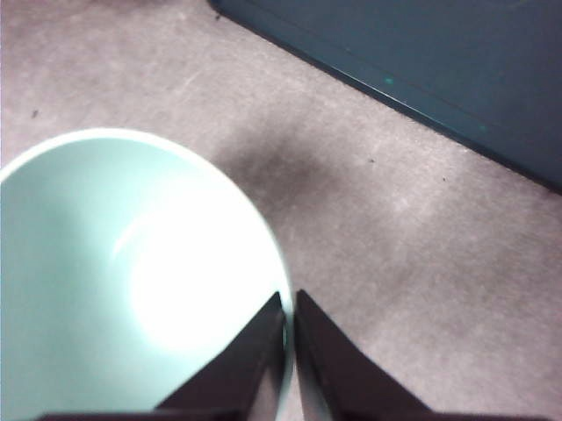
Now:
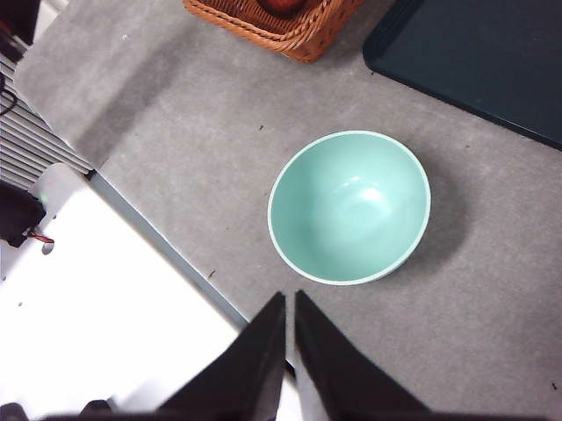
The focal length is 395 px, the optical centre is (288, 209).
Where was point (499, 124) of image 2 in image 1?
[420, 121]
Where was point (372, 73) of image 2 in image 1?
[218, 17]
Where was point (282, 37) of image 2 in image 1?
out of view
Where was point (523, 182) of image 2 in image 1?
[459, 227]
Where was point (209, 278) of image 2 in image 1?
out of view
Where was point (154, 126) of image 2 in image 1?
out of view
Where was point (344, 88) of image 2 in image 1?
[172, 43]
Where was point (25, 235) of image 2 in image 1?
out of view
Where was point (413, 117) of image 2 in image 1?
[286, 103]
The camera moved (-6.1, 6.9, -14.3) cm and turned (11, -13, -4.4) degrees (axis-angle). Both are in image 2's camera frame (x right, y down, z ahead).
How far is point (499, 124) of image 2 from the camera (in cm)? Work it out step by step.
Same point in image 1: (420, 121)
Lens distortion: small
Corrected for the turn = (420, 121) rotated by (-11, 13, 4.4) degrees = (530, 208)
Parallax in y = 208 - 124 = 84 px
Pixels from centre = 208 - 209 = -1 px
Depth = (focal length * move down - pixels from centre * move ahead) / parallax = (395 * 6.9 - (-1) * (-14.3)) / 84 = (2725.5 - 14.3) / 84 = 2711.2 / 84 = 32.3 cm
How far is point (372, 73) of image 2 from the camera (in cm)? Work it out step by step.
Same point in image 1: (218, 17)
Lens distortion: small
Corrected for the turn = (218, 17) rotated by (-11, 13, 4.4) degrees = (321, 104)
Parallax in x = 321 - 372 = -51 px
Pixels from centre = 321 - 288 = 33 px
Depth = (focal length * move right - pixels from centre * move ahead) / parallax = (395 * (-6.1) - 33 * (-14.3)) / (-51) = (-2409.5 - (-471.9)) / (-51) = -1937.6 / (-51) = 38.0 cm
